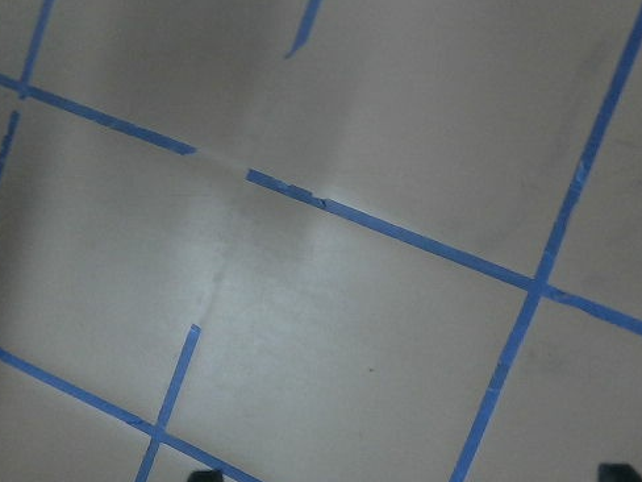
(1) what depth is the spot at pixel (487, 397) at
In centimetres, please. A rough figure will do. Say it as you would aloud.
Solution: forty-six centimetres
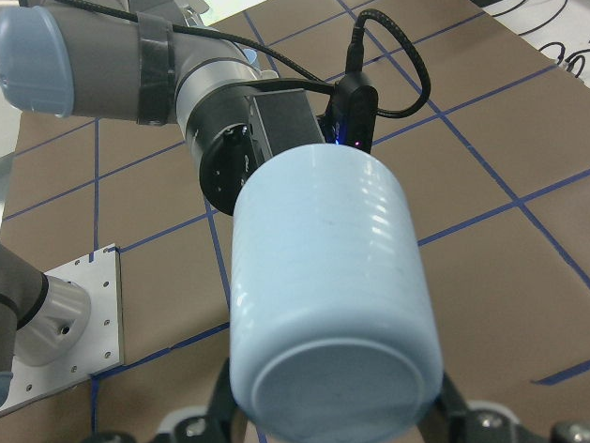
(2) what depth is the spot at pixel (21, 73) at
In centimetres, please. A rough figure will do. Say it as you would aloud.
Solution: twenty-nine centimetres
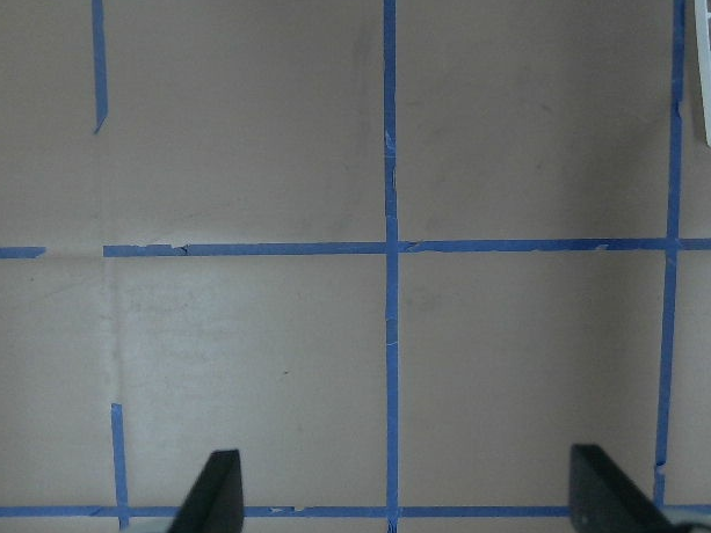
(3) what depth is the spot at pixel (396, 479) at
In centimetres, please. A rough figure will do. Say it as you would aloud.
Solution: forty-eight centimetres
